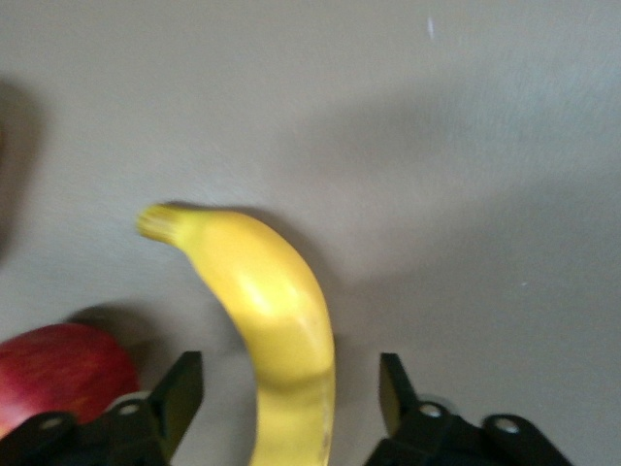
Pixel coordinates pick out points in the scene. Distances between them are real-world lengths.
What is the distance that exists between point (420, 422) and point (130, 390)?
0.132 m

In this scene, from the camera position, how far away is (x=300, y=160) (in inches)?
6.93

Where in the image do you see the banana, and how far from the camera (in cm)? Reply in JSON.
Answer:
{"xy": [272, 310], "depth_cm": 15.1}

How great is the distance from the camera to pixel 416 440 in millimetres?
93

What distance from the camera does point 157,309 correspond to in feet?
0.625

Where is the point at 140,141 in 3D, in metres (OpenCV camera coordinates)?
(-0.083, -0.046, 0.179)

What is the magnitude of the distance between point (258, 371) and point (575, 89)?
18.5 centimetres

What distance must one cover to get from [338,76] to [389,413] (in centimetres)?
14.2

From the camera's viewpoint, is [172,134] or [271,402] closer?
[271,402]

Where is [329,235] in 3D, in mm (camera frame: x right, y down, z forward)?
(8, -1, 180)

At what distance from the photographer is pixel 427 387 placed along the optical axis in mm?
188

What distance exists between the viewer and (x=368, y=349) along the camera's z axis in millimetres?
187

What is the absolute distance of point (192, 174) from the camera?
18.0 cm

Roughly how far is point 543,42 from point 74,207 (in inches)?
9.12

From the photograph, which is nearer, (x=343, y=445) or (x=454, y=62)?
(x=454, y=62)

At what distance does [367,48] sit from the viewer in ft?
0.550

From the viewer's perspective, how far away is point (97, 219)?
0.608 feet

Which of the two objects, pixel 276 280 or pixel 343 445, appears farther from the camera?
pixel 343 445
